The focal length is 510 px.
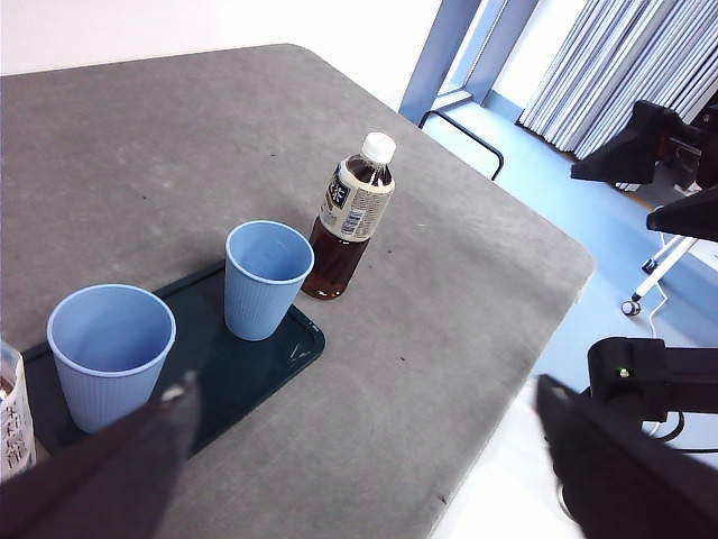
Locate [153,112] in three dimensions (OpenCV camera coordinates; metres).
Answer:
(-0.324, -0.238, 0.773)

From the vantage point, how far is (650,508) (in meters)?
0.079

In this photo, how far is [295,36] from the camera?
1160 mm

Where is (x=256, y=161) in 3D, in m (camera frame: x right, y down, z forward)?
(-0.171, -0.168, 0.783)

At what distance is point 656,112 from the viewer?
41.2cm

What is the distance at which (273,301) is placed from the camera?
0.490 meters

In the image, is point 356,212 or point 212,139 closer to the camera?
point 356,212

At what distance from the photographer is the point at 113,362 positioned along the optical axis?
432 mm

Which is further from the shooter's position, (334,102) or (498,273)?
(334,102)

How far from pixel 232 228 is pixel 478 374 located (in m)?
0.363

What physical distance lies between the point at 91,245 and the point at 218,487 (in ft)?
0.997

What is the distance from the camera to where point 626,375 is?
20.89 inches

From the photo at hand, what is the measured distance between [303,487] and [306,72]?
87.8cm

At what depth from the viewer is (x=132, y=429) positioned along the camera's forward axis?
0.096 meters

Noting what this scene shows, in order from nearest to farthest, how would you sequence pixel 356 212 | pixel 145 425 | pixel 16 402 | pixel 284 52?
pixel 145 425 → pixel 16 402 → pixel 356 212 → pixel 284 52

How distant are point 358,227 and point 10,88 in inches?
20.98

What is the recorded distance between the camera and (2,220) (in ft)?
1.774

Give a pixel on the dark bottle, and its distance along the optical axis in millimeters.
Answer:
(349, 220), 546 millimeters
